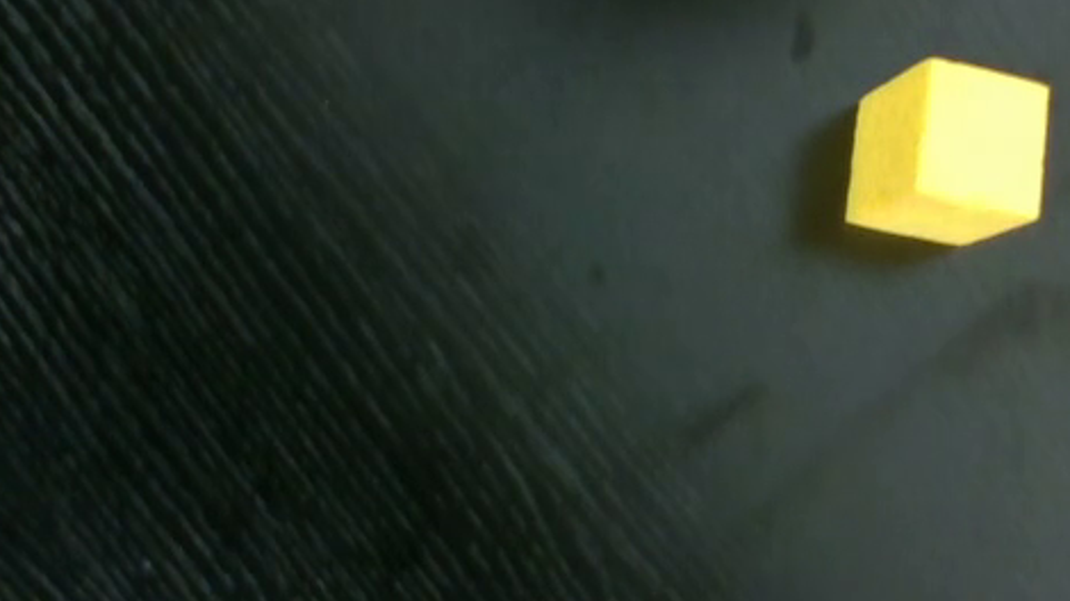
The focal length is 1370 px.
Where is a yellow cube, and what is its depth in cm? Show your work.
Pixel: (945, 149)
Edge pixels: (852, 140), (1044, 164)
Size in pixels = √((1044 − 852)² + (164 − 140)²) = 193 px
Actual size ≈ 4.8 cm
Distance from the camera = focal length × actual size / size in pixels = 1370 × 4.8 / 193 = 34.1 cm
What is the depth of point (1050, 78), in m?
0.390
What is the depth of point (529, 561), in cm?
33.6
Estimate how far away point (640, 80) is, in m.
0.354
